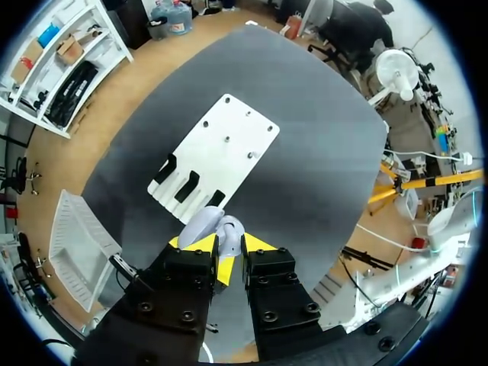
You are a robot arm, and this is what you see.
Is the white board seen at (232, 136)'s width bigger than 40 centimetres? (Y/N)
Answer: N
Depth of the white board seen at (232, 136) from the viewer? No need to be exact.
Answer: 35 centimetres
